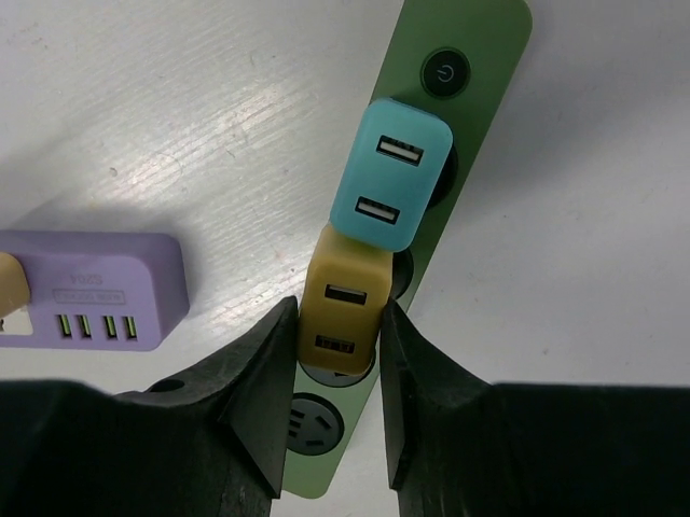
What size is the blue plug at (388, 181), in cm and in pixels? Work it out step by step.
True size ≈ 4.3 cm
Edges: (365, 243), (416, 109)
Size in the image = √((416 - 365)² + (243 - 109)²) = 143 px
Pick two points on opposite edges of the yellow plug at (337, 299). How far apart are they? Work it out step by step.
True size ≈ 2.5 cm
Edges: (304, 291), (382, 311)
Size in the image = √((382 - 304)² + (311 - 291)²) = 81 px
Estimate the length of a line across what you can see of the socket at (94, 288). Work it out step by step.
True size ≈ 5.1 cm
Edges: (93, 349), (95, 232)
Size in the image = √((95 - 93)² + (349 - 232)²) = 117 px
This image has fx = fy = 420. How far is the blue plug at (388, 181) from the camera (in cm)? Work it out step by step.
Depth = focal length × true size / size in the image = 420 × 4.3 / 143 = 12.6 cm
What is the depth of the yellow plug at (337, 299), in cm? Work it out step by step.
Depth = focal length × true size / size in the image = 420 × 2.5 / 81 = 13.0 cm
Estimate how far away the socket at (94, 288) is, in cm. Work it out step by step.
Depth = focal length × true size / size in the image = 420 × 5.1 / 117 = 18.3 cm
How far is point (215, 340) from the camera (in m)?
0.214
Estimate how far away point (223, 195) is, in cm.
18.7
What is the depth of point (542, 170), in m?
0.183
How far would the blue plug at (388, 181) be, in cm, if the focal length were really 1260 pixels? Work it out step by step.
Depth = focal length × true size / size in the image = 1260 × 4.3 / 143 = 37.9 cm
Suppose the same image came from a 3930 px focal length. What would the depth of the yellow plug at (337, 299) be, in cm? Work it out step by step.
Depth = focal length × true size / size in the image = 3930 × 2.5 / 81 = 121.3 cm
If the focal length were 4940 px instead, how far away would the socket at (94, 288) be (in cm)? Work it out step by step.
Depth = focal length × true size / size in the image = 4940 × 5.1 / 117 = 215.3 cm
